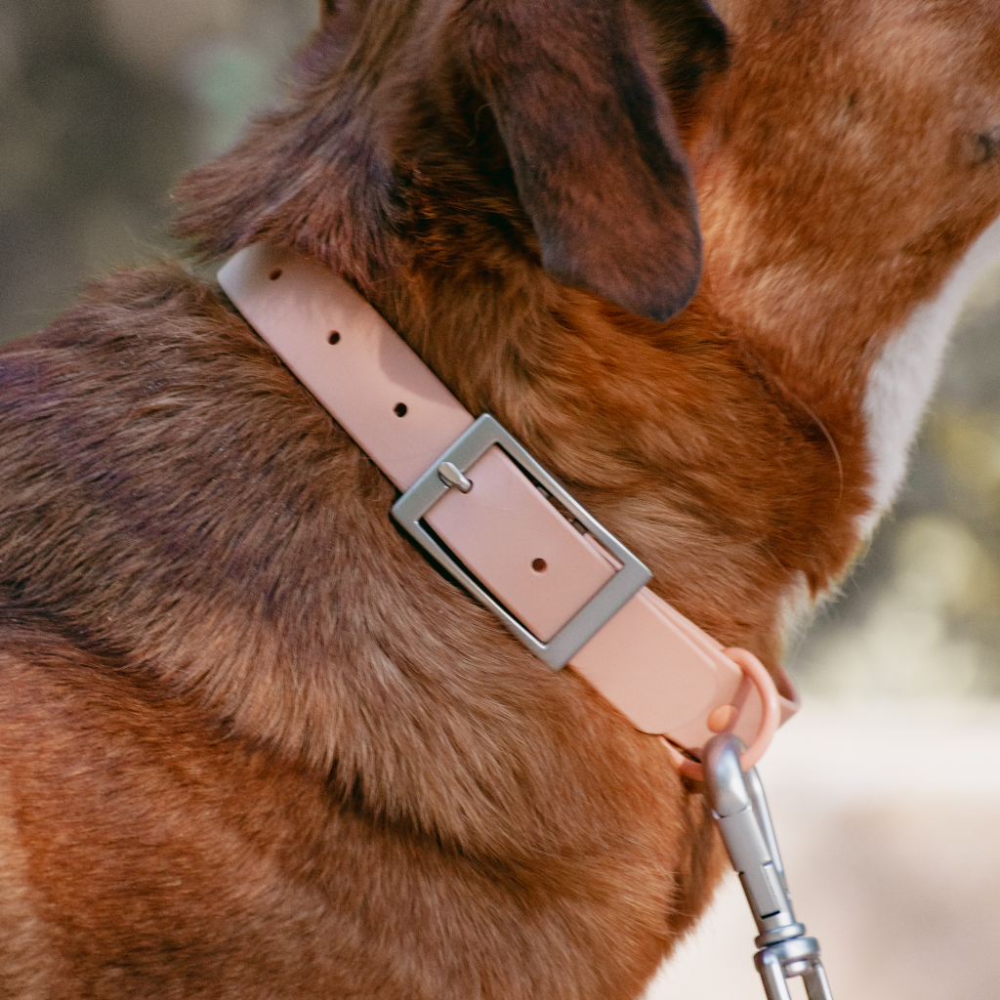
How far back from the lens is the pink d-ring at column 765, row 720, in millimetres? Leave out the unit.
330
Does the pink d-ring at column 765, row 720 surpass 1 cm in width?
yes
